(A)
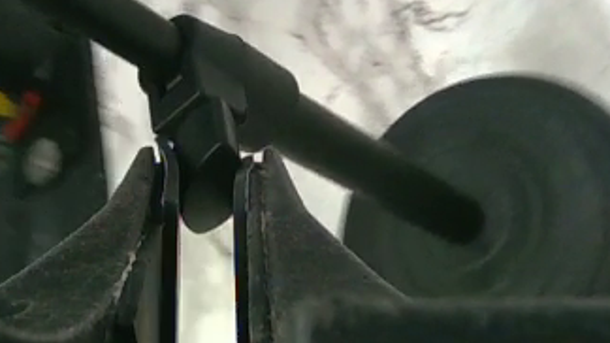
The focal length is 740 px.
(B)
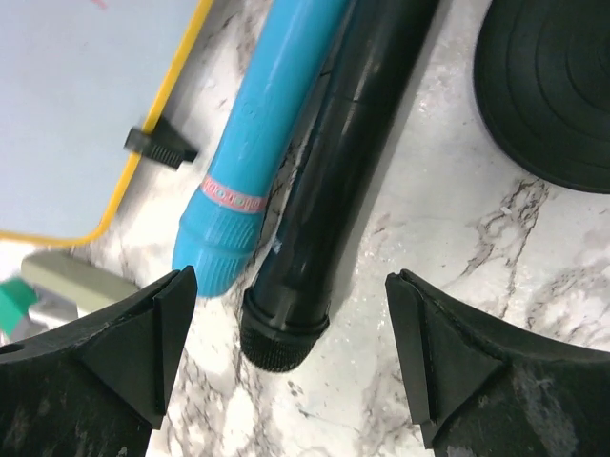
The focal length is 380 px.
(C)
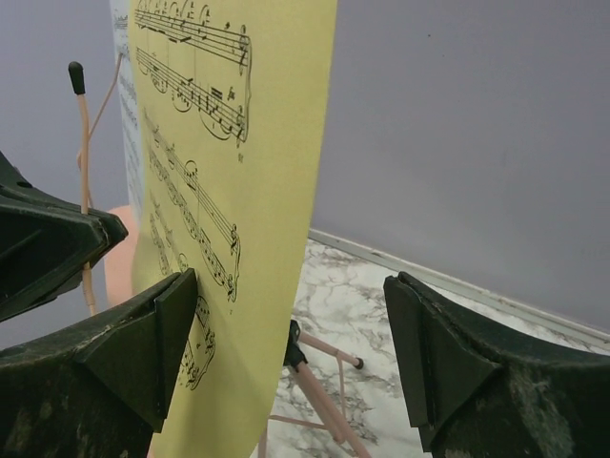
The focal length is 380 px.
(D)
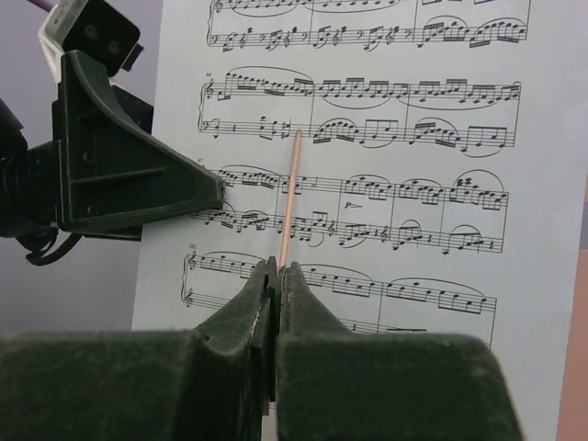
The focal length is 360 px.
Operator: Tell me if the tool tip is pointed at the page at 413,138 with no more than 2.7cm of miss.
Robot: nope
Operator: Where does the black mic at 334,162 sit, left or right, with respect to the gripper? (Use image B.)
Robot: right
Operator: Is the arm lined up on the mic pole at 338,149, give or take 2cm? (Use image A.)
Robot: nope
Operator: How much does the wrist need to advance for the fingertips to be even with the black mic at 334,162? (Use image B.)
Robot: 5.3cm
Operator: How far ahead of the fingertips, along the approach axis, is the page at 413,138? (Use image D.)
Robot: 5.5cm
